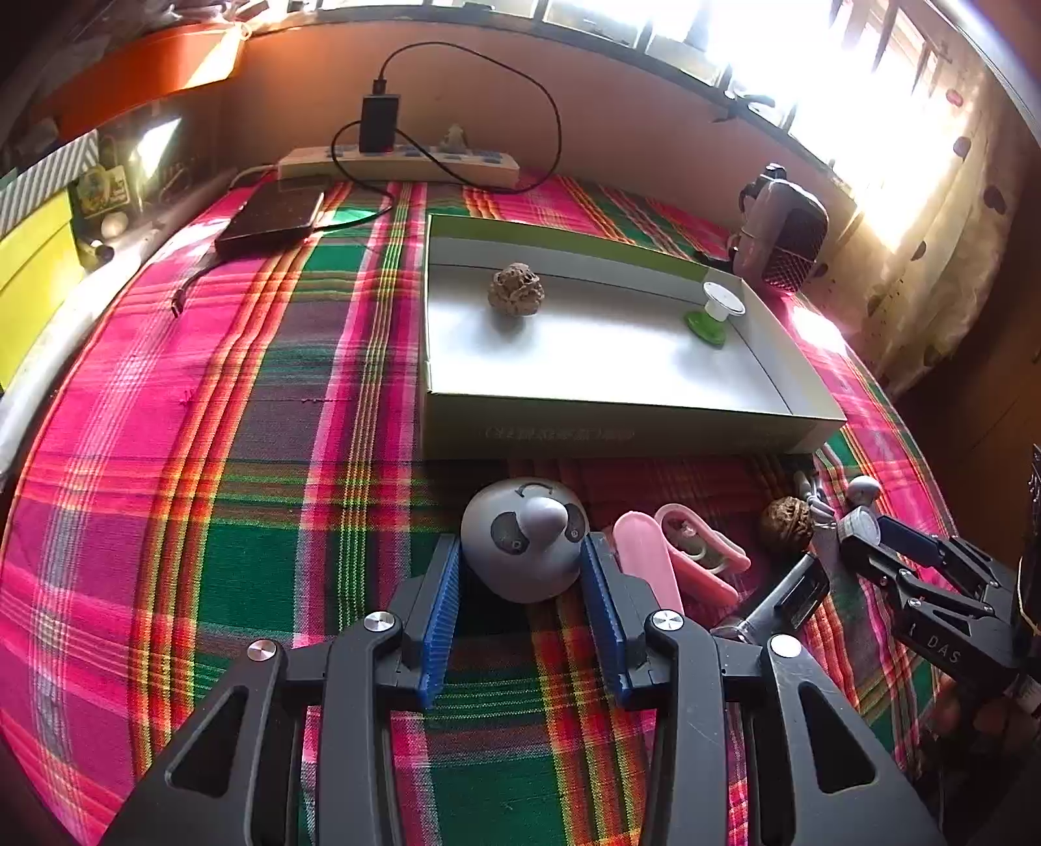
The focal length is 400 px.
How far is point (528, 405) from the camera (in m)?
0.13
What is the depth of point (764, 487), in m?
0.18
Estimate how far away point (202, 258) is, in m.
0.19
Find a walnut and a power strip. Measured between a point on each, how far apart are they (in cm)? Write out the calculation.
Walnut: at (514, 292), depth ~ 19.1 cm
Power strip: at (399, 166), depth ~ 31.9 cm
Gap across the image ~ 23.4 cm
Depth gap = 31.9 - 19.1 = 12.8 cm
Total distance = sqrt(gap across the image**2 + depth gap**2) = sqrt(23.4**2 + 12.8**2) = 26.7 cm
